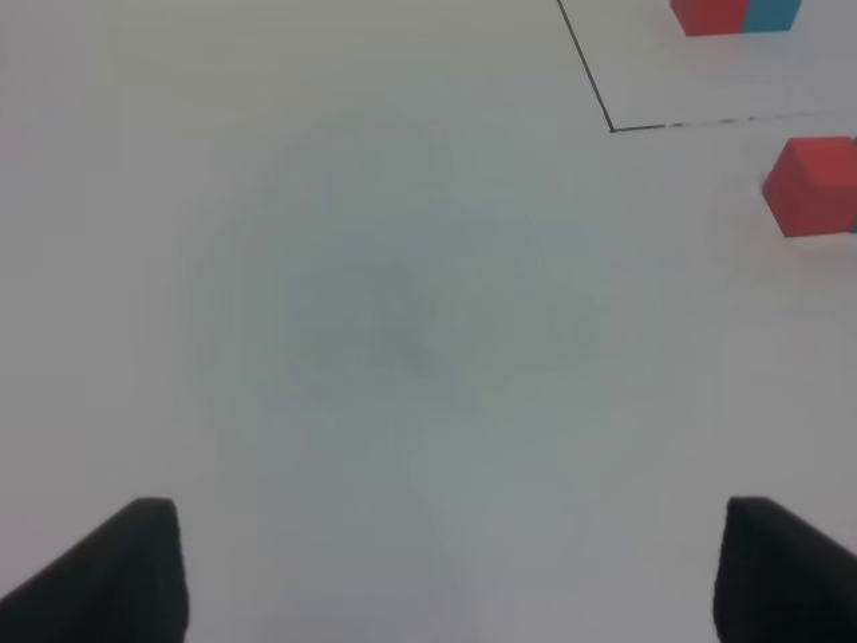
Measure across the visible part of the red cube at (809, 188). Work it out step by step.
Physical size ~ 5.7 cm
Edges: (809, 137), (809, 236)
Apparent size = 236 - 137 = 99 px
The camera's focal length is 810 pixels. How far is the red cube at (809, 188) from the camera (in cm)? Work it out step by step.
Depth = focal length * physical size / apparent size = 810 * 5.7 / 99 = 46.6 cm
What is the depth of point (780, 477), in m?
0.385
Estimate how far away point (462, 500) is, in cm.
37.7
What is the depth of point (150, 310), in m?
0.444
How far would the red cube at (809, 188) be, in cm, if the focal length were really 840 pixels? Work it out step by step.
Depth = focal length * physical size / apparent size = 840 * 5.7 / 99 = 48.4 cm
